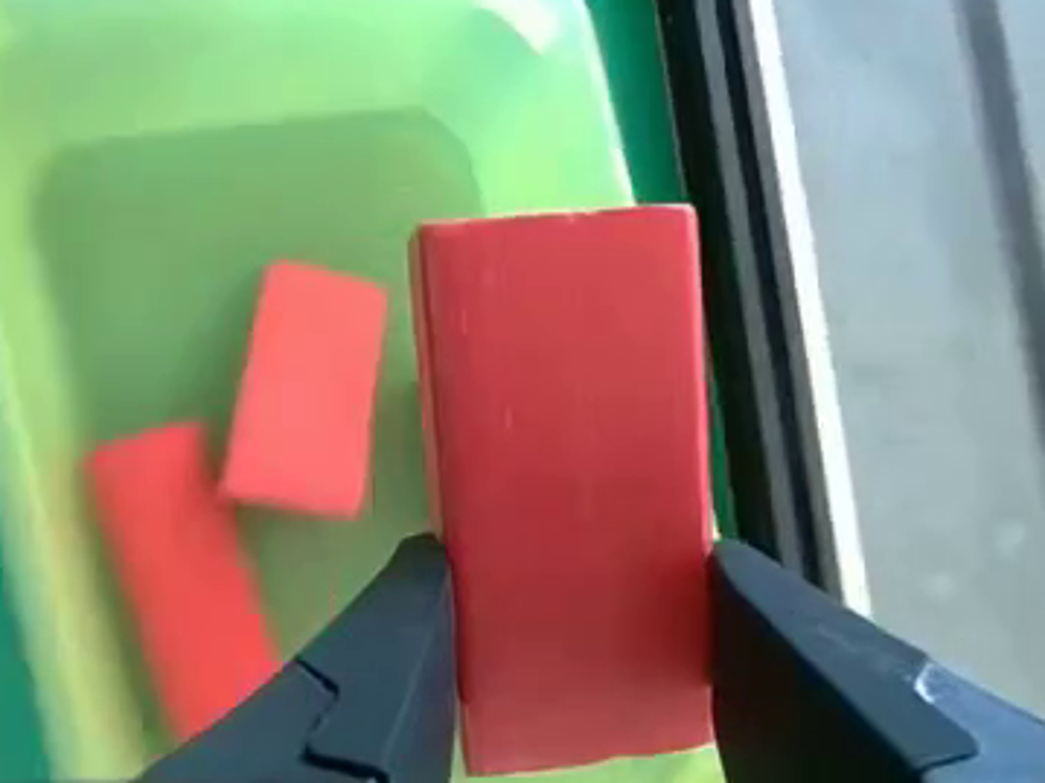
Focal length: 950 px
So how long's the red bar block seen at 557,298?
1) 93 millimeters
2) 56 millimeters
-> 2)
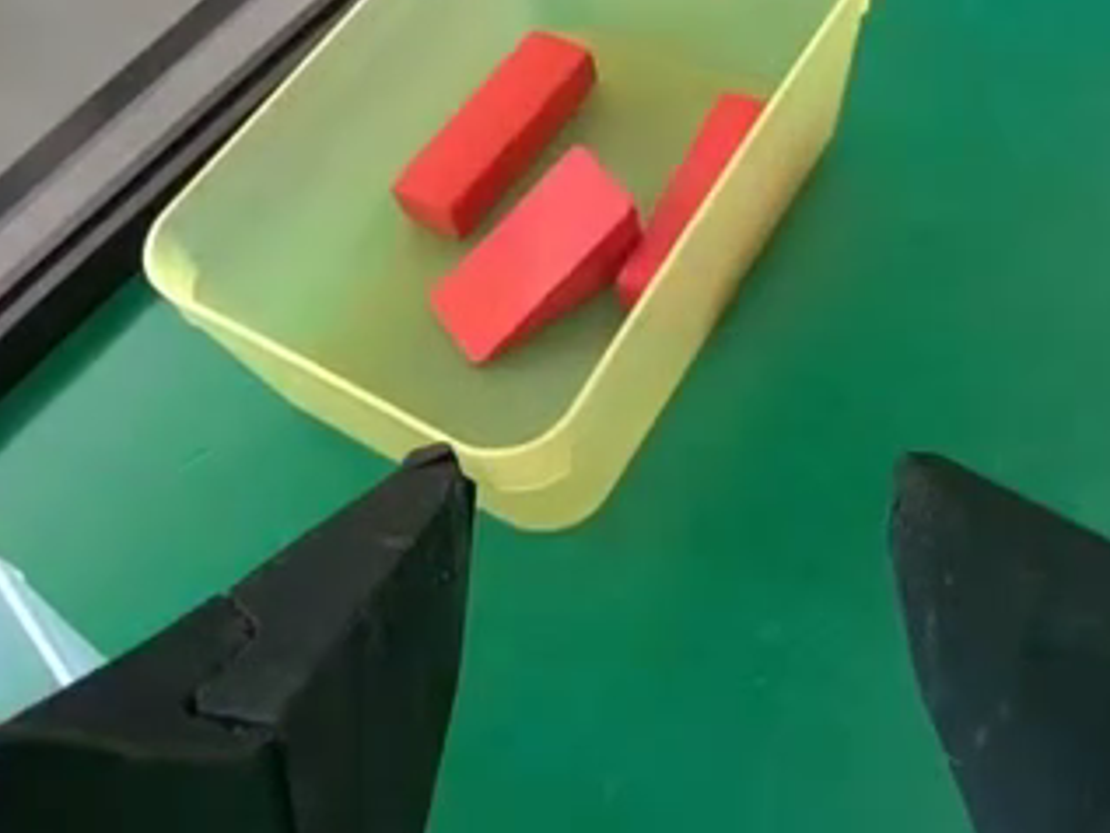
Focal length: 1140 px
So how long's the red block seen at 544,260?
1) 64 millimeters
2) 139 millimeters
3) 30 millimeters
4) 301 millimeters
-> 1)
